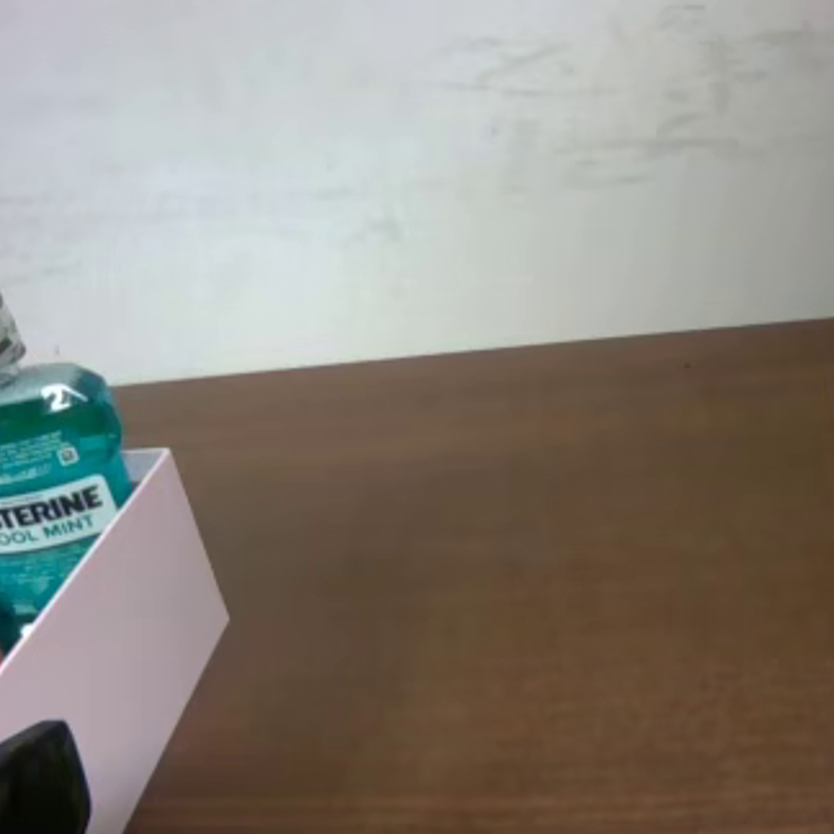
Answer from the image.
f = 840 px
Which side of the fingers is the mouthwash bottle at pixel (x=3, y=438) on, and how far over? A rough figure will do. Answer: left: 7 inches
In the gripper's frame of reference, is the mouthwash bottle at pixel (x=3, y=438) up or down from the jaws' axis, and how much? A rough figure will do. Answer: down: 2 inches
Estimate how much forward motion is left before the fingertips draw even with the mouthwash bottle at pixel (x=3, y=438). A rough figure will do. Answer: 8 inches
